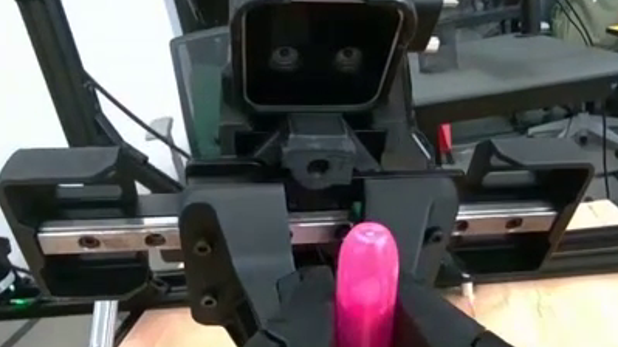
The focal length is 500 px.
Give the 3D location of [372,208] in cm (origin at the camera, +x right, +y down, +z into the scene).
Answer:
(1.8, 1.0, 14.3)

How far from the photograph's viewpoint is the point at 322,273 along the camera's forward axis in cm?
10.0

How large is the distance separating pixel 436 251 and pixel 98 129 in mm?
524

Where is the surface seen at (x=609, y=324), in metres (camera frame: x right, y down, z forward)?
(0.289, 0.145, 0.467)

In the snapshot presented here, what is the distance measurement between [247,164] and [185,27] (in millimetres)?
3517

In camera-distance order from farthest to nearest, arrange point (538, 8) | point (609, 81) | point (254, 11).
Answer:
point (538, 8), point (609, 81), point (254, 11)

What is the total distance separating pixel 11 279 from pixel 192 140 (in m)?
1.987

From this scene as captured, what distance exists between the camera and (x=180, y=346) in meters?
0.568

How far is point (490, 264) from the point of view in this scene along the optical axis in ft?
0.625

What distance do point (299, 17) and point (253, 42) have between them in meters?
0.015

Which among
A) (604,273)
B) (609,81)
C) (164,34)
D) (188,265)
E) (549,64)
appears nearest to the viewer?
(188,265)

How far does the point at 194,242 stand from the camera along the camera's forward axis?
5.73 inches

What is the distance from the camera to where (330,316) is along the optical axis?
0.079m

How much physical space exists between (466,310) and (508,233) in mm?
373

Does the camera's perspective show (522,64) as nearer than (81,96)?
No

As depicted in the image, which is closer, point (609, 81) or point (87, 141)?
point (87, 141)

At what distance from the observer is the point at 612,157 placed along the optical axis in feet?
9.666

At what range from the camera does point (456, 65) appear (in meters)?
1.094

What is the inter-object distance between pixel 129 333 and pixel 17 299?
0.755 ft

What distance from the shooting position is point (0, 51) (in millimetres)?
2866

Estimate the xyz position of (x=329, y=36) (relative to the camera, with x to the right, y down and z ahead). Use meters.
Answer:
(0.006, -0.038, 0.140)

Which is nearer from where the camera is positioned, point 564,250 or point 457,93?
point 564,250

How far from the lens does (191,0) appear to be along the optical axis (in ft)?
0.658
